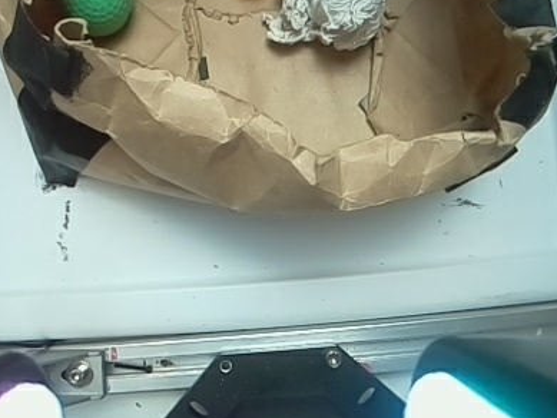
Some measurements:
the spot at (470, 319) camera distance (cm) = 29
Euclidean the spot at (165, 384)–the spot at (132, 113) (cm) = 18
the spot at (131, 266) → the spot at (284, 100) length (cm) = 14
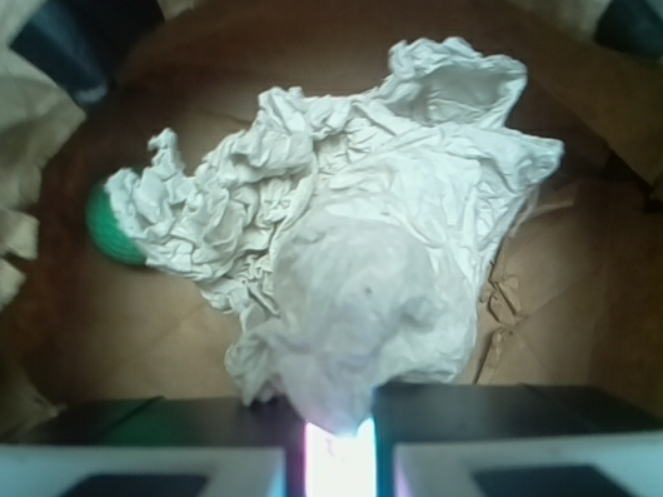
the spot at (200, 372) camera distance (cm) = 19
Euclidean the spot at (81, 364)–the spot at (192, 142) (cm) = 12
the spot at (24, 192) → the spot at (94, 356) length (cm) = 11
